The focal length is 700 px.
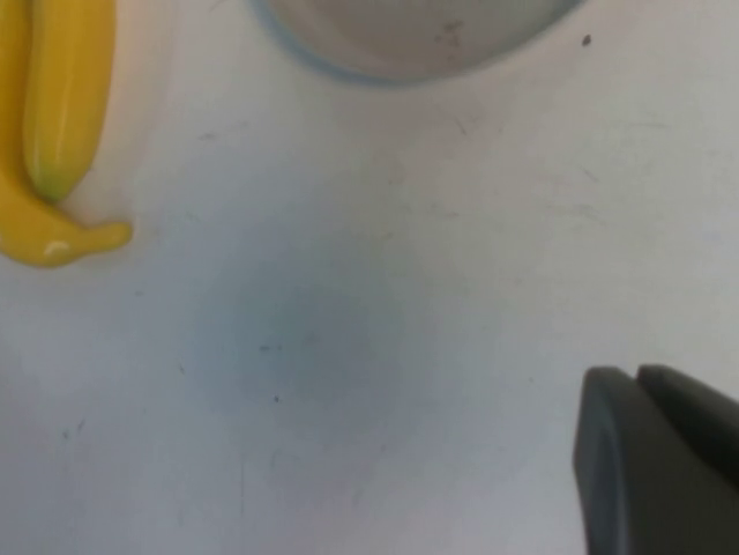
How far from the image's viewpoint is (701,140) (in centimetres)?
26.5

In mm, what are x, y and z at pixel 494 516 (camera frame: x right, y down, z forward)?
(52, 91, 287)

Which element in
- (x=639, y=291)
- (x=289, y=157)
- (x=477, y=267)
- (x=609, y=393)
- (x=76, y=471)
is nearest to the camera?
(x=609, y=393)

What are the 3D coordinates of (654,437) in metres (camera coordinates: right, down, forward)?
(0.037, 0.019, 0.091)

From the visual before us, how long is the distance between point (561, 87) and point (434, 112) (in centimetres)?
5.4

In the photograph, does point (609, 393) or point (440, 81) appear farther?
point (440, 81)

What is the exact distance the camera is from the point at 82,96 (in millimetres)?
352

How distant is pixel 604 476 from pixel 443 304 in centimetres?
20.1

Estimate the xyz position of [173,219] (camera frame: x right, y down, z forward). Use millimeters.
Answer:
(-99, -38, 360)

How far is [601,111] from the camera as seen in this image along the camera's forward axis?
28.1 cm

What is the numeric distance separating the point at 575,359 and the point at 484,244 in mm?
60

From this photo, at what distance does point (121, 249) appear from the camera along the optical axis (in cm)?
37.1

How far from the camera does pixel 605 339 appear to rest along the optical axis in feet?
0.901

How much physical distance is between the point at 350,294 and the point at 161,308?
106mm

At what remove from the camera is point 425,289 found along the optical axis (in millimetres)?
305

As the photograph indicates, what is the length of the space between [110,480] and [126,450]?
19mm

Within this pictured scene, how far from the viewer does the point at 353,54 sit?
324 mm

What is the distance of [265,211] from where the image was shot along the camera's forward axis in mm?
339

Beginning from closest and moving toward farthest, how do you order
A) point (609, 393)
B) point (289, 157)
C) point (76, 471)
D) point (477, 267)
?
point (609, 393), point (477, 267), point (289, 157), point (76, 471)

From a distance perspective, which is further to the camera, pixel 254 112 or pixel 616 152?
pixel 254 112

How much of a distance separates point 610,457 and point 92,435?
0.332 metres

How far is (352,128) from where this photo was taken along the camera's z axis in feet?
1.062

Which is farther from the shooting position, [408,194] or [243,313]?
[243,313]
